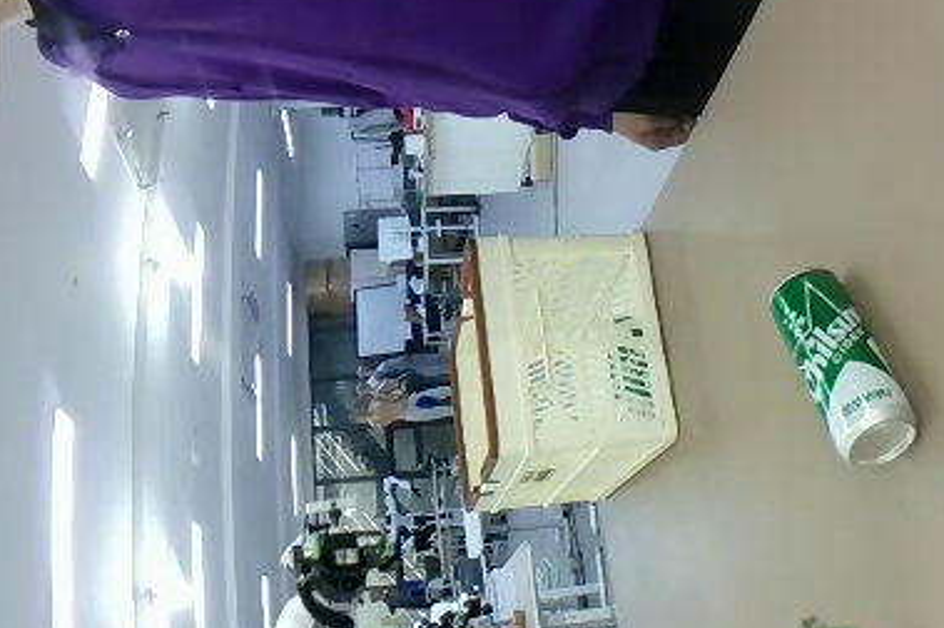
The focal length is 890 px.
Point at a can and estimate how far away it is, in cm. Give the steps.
Position in the image: (843, 370)
Endpoints: (808, 385), (880, 349)
Apparent size = sqrt((880 - 808)^2 + (385 - 349)^2) = 80 px
Physical size ≈ 5.1 cm
Distance from the camera = focal length * physical size / apparent size = 890 * 5.1 / 80 = 56.7 cm
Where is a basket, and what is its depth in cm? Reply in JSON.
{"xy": [566, 372], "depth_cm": 95.7}
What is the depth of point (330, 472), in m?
5.130
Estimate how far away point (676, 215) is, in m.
0.918
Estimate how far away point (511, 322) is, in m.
0.950
